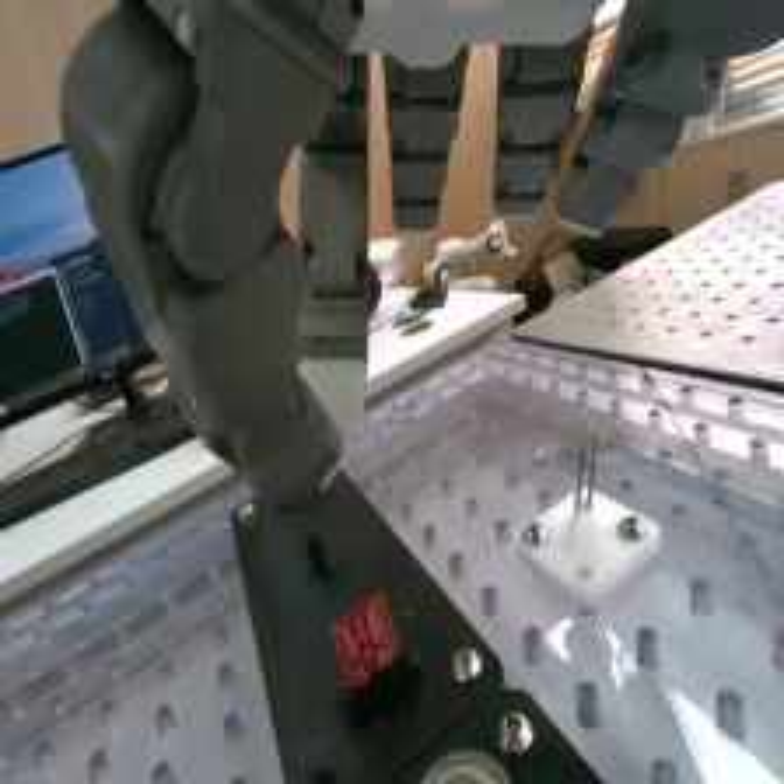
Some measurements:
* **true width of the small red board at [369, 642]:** 2 centimetres.
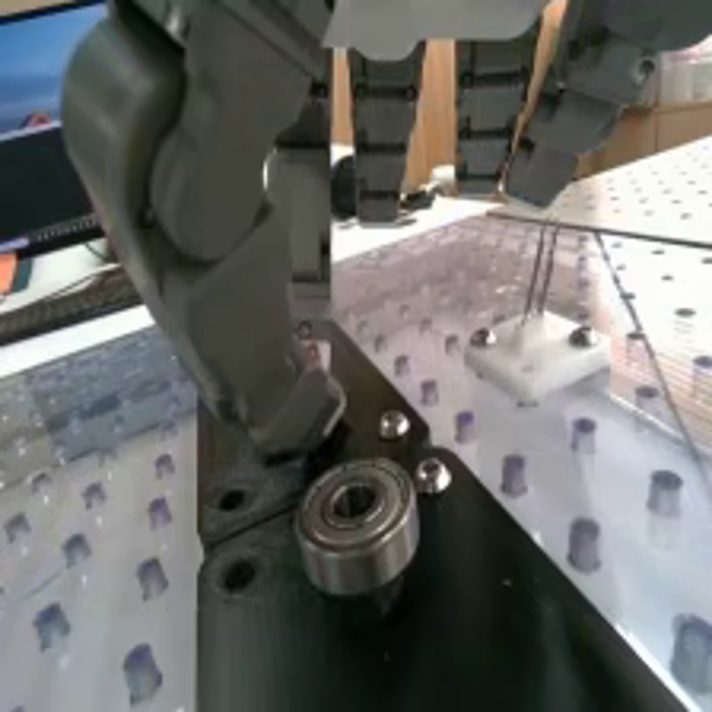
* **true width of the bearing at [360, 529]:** 2 centimetres.
